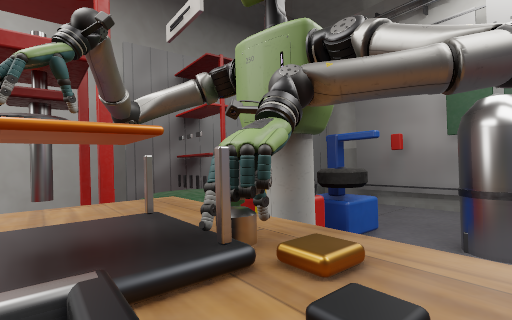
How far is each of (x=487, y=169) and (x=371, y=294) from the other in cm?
310.9

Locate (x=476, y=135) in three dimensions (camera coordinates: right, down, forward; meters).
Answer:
(2.053, -0.228, 2.599)

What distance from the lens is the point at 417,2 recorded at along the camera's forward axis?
206.44 inches

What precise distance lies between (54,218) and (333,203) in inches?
127.28

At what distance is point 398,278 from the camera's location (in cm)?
23.3

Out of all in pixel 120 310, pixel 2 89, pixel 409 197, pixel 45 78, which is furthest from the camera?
pixel 409 197

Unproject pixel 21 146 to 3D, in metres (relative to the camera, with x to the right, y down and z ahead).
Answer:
(-3.047, -0.175, 3.628)

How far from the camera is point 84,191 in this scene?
2768 millimetres

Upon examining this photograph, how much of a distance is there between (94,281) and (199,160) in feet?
14.214

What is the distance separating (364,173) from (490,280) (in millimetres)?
3207

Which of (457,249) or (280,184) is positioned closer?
(280,184)

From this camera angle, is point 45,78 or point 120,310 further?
point 45,78

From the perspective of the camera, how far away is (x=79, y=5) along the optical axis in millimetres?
2466

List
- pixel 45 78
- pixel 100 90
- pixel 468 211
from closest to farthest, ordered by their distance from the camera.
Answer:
pixel 100 90 → pixel 45 78 → pixel 468 211

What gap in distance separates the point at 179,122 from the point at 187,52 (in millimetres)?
1696

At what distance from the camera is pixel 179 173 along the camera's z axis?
412.6 cm

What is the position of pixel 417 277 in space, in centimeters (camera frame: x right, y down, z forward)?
(13.5, 9.8, 23.4)

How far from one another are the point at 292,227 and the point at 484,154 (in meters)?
2.940

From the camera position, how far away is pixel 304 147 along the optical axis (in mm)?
818

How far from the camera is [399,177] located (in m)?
5.369

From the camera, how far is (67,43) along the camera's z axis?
1.875 ft

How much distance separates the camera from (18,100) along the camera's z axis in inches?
79.93

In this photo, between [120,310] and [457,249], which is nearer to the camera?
[120,310]
